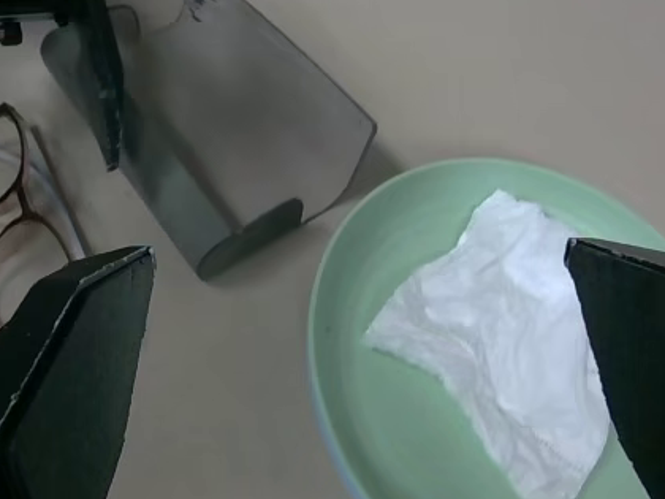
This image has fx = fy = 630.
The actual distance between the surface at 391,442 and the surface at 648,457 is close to 176 mm.
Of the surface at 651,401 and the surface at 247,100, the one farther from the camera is the surface at 247,100.
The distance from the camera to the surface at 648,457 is 85 mm.
